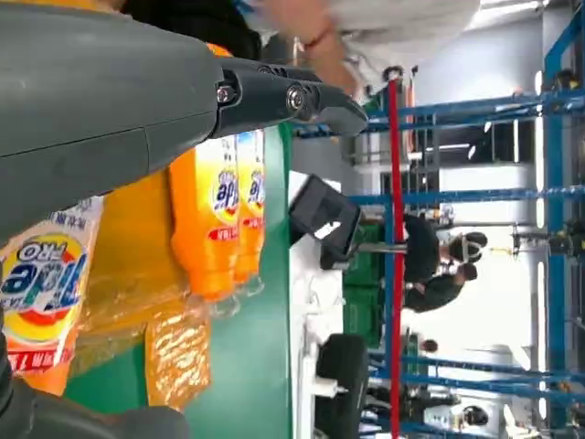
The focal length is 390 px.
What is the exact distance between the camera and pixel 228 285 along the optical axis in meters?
0.473

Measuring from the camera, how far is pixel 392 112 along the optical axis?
261.9 cm

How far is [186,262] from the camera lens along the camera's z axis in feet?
1.493

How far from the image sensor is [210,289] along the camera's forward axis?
0.459 m

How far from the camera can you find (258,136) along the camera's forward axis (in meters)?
0.521

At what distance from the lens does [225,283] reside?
0.467 m

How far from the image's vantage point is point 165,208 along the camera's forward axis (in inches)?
18.01
